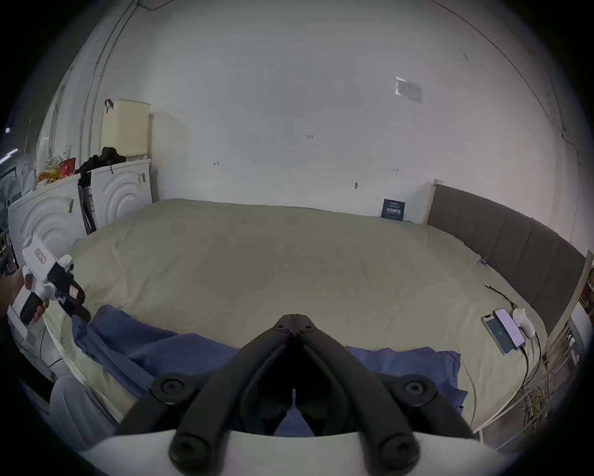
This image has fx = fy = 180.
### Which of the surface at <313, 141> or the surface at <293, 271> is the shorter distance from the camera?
The surface at <293, 271> is closer to the camera.

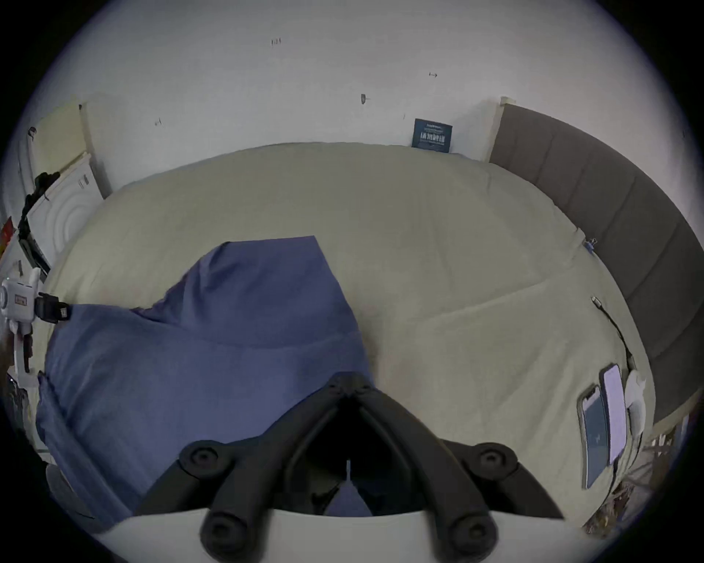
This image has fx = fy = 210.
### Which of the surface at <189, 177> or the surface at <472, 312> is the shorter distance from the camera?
The surface at <472, 312> is closer to the camera.

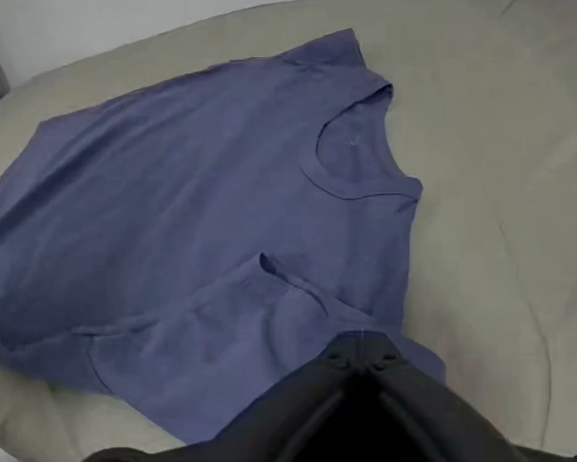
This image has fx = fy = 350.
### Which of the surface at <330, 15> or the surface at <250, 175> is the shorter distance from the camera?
The surface at <250, 175> is closer to the camera.

